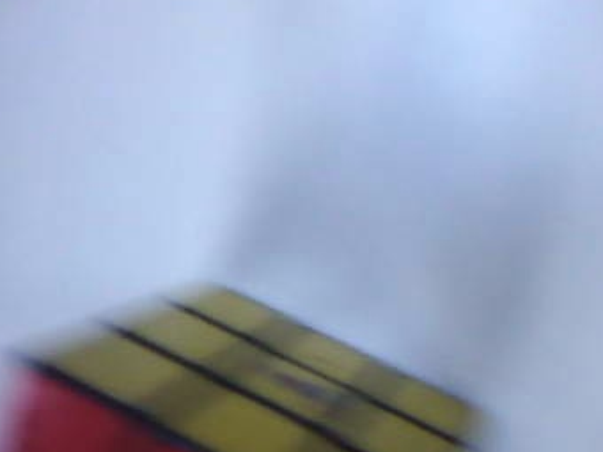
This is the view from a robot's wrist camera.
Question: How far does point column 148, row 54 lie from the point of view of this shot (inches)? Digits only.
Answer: 6

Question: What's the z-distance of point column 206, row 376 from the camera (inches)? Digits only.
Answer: 5

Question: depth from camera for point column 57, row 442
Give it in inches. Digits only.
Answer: 4

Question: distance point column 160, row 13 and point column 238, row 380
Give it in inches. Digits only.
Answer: 3

